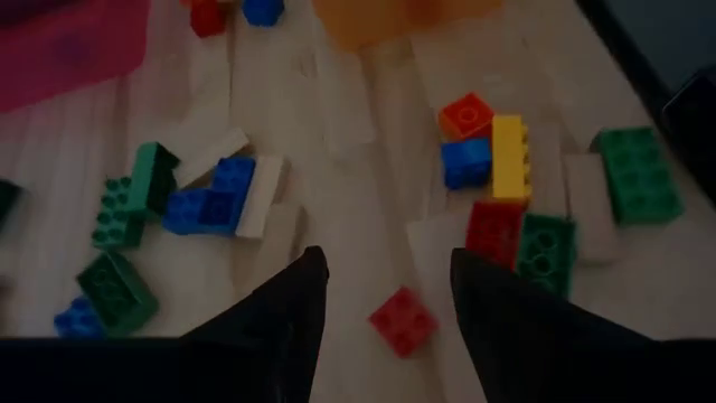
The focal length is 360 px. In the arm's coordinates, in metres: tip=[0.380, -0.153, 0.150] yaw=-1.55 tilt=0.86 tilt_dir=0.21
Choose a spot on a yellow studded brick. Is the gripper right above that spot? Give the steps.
Yellow studded brick: pixel (510, 186)
Spot straight below the gripper: (421, 333)
Offset right in the image ≈ 0.065 m
Offset up in the image ≈ 0.087 m
Image right, in the arm's axes = (cos(yaw), sin(yaw)) = (cos(-1.55), sin(-1.55)) = (0.021, -1.000)
Image up, in the arm's axes = (-sin(yaw), cos(yaw)) = (1.000, 0.021)
Move = offset right · image right + offset up · image up = 0.065 · (0.021, -1.000) + 0.087 · (1.000, 0.021) = (0.088, -0.063) m
Goal = tip + move = (0.380, -0.153) + (0.088, -0.063) = (0.468, -0.216) m
Distance to move = √(0.088² + (-0.063)²) = 0.108 m
Lined up (within 0.02 m)? 0.108 ≥ 0.02, so no
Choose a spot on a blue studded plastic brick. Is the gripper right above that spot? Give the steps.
Blue studded plastic brick: pixel (468, 155)
Spot straight below the gripper: (421, 333)
Offset right in the image ≈ 0.041 m
Offset up in the image ≈ 0.113 m
Image right, in the arm's axes = (cos(yaw), sin(yaw)) = (cos(-1.55), sin(-1.55)) = (0.021, -1.000)
Image up, in the arm's axes = (-sin(yaw), cos(yaw)) = (1.000, 0.021)
Move = offset right · image right + offset up · image up = 0.041 · (0.021, -1.000) + 0.113 · (1.000, 0.021) = (0.114, -0.039) m
Goal = tip + move = (0.380, -0.153) + (0.114, -0.039) = (0.494, -0.192) m
Distance to move = √(0.114² + (-0.039)²) = 0.120 m
Lined up (within 0.02 m)? 0.120 ≥ 0.02, so no
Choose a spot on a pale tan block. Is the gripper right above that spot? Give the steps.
Pale tan block: pixel (590, 205)
Spot straight below the gripper: (421, 333)
Offset right in the image ≈ 0.116 m
Offset up in the image ≈ 0.077 m
Image right, in the arm's axes = (cos(yaw), sin(yaw)) = (cos(-1.55), sin(-1.55)) = (0.021, -1.000)
Image up, in the arm's axes = (-sin(yaw), cos(yaw)) = (1.000, 0.021)
Move = offset right · image right + offset up · image up = 0.116 · (0.021, -1.000) + 0.077 · (1.000, 0.021) = (0.079, -0.114) m
Goal = tip + move = (0.380, -0.153) + (0.079, -0.114) = (0.459, -0.267) m
Distance to move = √(0.079² + (-0.114)²) = 0.139 m
Lined up (within 0.02 m)? 0.139 ≥ 0.02, so no
